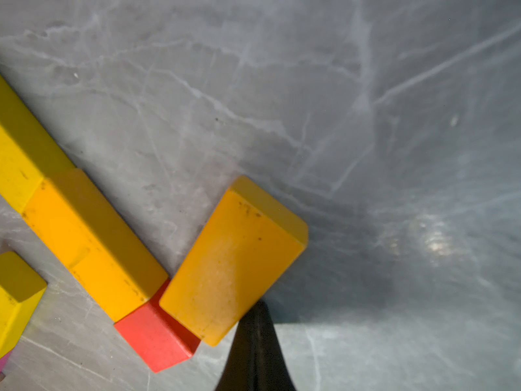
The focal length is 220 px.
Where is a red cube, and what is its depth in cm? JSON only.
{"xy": [157, 337], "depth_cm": 9.9}
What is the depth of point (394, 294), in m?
0.08
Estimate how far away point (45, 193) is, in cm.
9.0
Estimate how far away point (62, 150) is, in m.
0.10
